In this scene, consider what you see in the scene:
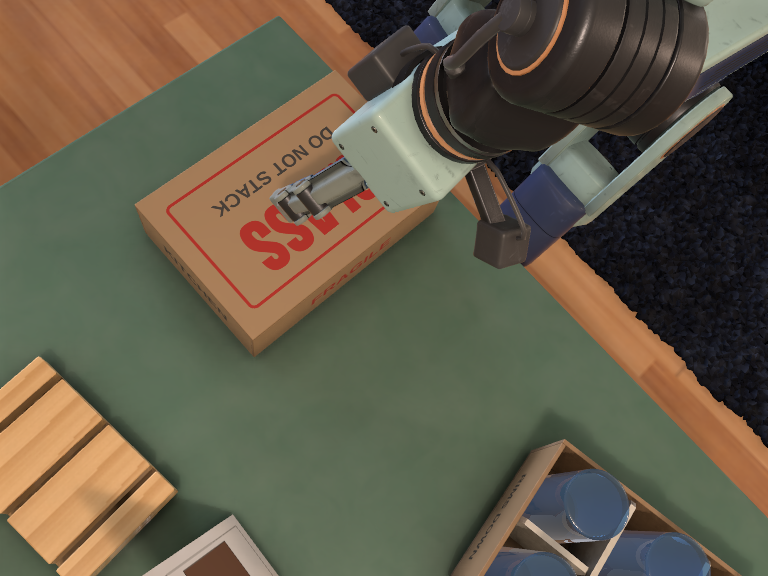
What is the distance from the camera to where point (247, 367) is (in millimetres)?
639

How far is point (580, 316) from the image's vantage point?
157.1 cm

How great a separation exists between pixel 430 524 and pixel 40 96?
4.488 feet

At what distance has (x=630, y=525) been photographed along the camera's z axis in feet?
2.064

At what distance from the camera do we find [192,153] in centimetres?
70.0

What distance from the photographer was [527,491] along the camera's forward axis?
22.52 inches

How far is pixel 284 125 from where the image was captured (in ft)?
2.159

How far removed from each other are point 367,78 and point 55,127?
4.419 ft

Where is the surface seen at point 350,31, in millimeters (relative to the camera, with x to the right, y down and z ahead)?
(-82, -624, 1730)

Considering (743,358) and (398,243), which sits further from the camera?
(743,358)

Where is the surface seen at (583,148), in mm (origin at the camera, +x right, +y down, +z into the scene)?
(253, -177, 902)

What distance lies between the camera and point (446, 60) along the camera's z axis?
32.0 cm

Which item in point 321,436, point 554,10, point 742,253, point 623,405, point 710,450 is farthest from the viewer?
point 742,253

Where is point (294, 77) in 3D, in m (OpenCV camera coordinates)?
(-0.094, -0.221, 0.747)

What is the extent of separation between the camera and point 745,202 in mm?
1734

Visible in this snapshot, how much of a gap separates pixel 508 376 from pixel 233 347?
25.8 centimetres

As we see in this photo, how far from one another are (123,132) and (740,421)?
1407mm

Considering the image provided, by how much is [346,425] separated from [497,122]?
1.232ft

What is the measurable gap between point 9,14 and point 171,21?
35.2 cm

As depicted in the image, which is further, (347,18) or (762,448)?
(347,18)

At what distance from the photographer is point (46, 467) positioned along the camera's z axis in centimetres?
56.2

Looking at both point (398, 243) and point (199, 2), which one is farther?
point (199, 2)

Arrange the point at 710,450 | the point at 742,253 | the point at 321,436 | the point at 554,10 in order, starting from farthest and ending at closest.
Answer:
1. the point at 742,253
2. the point at 710,450
3. the point at 321,436
4. the point at 554,10
